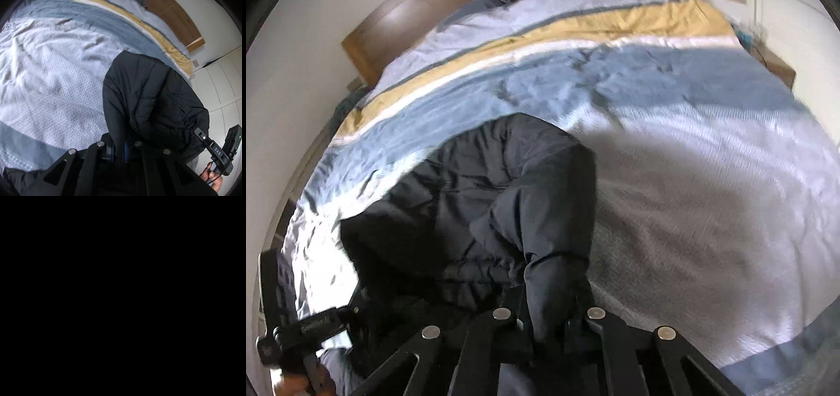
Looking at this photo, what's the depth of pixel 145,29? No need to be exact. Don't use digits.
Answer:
forty-eight centimetres
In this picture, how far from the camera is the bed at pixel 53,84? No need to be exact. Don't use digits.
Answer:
twelve centimetres
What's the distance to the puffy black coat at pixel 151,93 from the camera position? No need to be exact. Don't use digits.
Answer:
fourteen centimetres
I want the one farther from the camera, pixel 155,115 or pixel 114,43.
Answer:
pixel 114,43
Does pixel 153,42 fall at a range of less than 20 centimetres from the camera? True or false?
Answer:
false
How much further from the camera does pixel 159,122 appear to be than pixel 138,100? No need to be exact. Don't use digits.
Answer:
two centimetres
